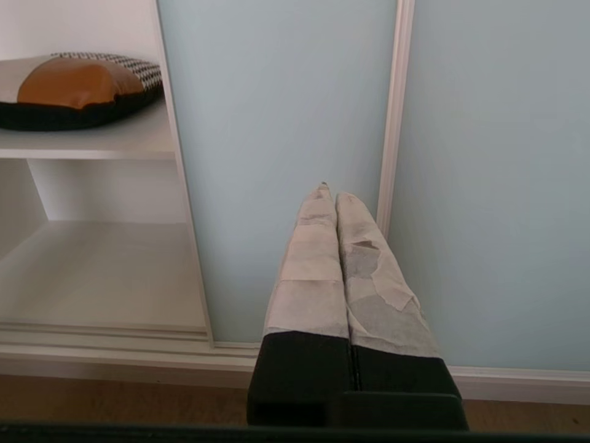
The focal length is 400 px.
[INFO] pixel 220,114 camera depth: 23.1 in
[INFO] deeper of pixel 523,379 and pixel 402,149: pixel 523,379
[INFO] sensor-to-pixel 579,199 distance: 23.6 in
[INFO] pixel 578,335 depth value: 28.6 in
